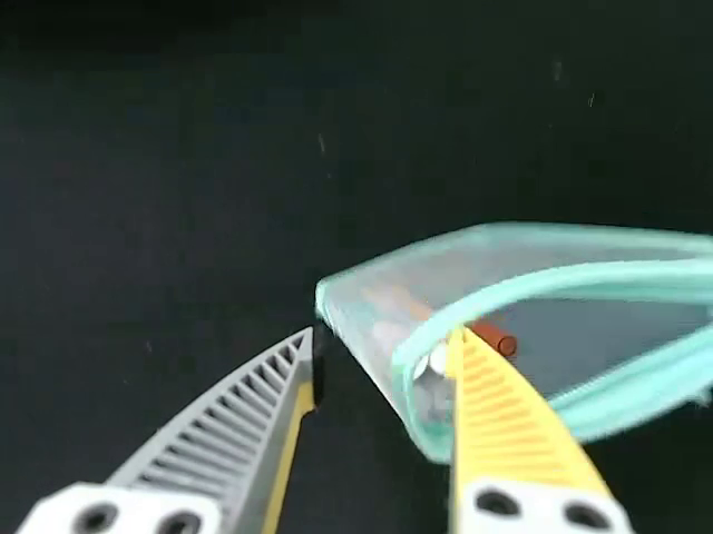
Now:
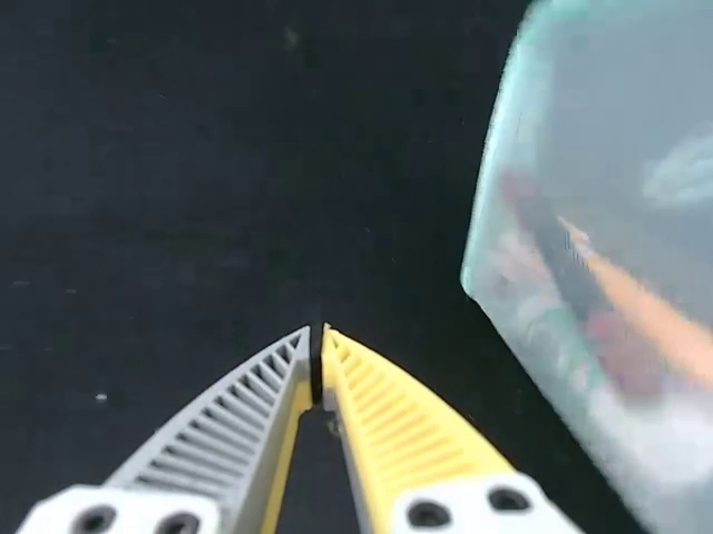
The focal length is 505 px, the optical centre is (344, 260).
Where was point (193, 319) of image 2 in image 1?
hidden
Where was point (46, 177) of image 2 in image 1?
[147, 283]
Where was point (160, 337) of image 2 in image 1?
hidden
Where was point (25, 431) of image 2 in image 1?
hidden
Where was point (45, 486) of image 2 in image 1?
hidden
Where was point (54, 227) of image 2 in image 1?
[153, 320]
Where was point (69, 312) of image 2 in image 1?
[165, 383]
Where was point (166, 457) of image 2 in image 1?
on the gripper
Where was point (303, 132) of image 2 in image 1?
[334, 243]
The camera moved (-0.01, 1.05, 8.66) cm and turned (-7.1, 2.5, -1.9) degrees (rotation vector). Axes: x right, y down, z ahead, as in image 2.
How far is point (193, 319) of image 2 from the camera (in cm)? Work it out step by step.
Same point in image 1: hidden, so can't triangulate
Depth by eye ≈ 24.6 cm
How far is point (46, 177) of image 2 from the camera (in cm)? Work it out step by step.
Same point in image 1: (147, 283)
Lens distortion: small
With the camera's turn undone = (147, 283) rotated by (7.1, -2.5, 1.9) degrees = (121, 213)
Parallax in x = 121 - 46 = 75 px
Pixels from centre = 121 - 344 = -223 px
Depth = (focal length * move right - pixels from centre * move ahead) / parallax = (505 * (-0.01) - (-223) * 8.66) / 75 = (-5.05 - (-1931.18)) / 75 = 1926.13 / 75 = 25.7 cm
